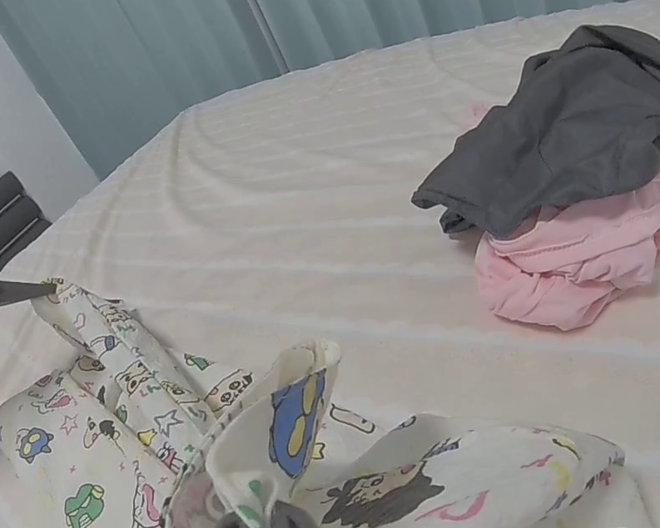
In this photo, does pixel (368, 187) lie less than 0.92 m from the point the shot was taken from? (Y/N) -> Y.
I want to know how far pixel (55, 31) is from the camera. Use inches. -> About 71.6 in.
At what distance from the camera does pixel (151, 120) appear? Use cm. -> About 204.7 cm.
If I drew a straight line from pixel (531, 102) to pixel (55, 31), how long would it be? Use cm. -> About 242.1 cm.
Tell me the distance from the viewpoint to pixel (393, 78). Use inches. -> About 36.1 in.
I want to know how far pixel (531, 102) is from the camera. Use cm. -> About 35.1 cm.
